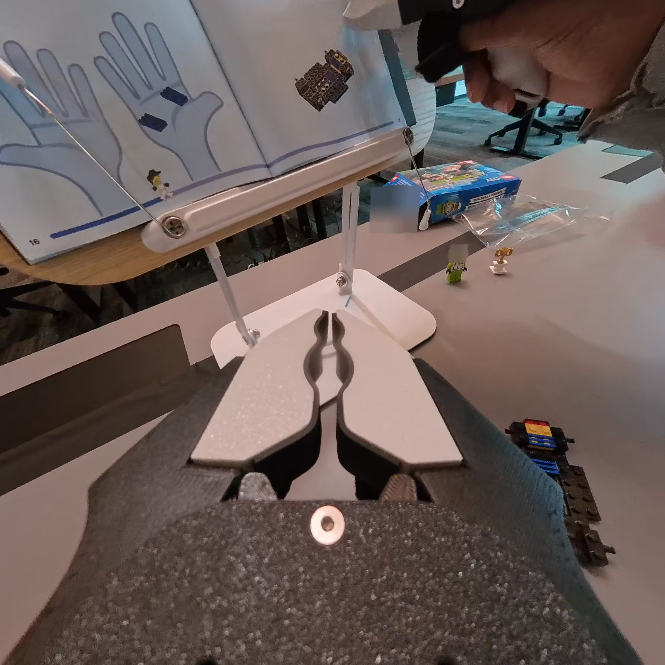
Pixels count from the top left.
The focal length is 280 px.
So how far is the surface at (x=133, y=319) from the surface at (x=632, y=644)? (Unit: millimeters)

About 517 mm

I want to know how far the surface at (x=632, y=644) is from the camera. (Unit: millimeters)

About 140 mm

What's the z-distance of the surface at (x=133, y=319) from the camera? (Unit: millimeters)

About 382 mm

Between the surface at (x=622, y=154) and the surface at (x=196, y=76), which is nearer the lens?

The surface at (x=196, y=76)

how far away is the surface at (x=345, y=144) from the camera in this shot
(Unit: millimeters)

About 188 mm

